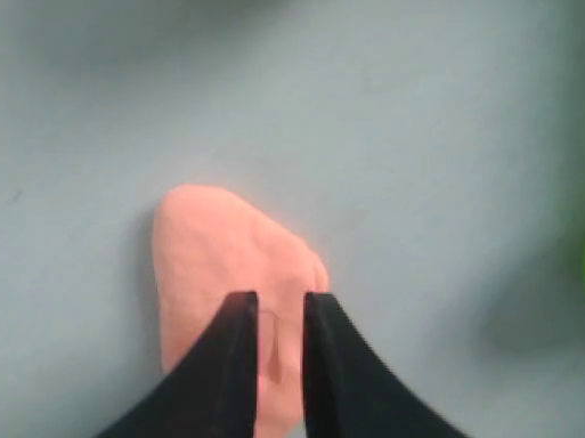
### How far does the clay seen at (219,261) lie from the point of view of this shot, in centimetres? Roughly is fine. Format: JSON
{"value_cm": 14}

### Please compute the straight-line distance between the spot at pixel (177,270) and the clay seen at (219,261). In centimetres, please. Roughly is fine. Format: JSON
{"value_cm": 1}

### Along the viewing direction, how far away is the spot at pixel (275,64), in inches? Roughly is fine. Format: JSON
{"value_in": 5}

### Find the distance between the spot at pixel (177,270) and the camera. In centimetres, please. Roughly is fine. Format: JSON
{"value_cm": 14}

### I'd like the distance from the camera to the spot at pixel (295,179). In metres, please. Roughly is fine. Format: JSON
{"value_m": 0.15}

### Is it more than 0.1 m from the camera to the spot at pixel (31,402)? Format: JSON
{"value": true}

